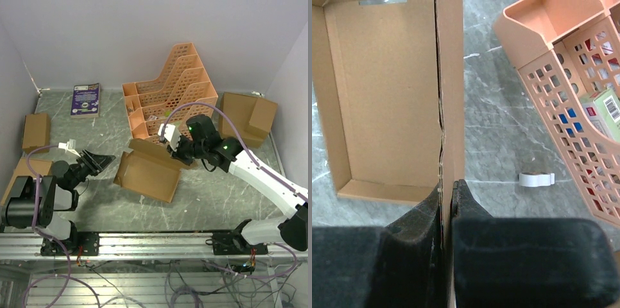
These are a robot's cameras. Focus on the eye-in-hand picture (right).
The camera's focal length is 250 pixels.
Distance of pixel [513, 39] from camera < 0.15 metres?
no
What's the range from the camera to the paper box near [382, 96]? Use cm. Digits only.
25.2
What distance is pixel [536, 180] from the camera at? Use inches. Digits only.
13.1
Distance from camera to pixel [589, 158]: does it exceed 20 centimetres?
yes
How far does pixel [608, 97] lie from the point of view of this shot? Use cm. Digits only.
31.2
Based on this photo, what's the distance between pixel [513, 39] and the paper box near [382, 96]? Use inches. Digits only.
6.8
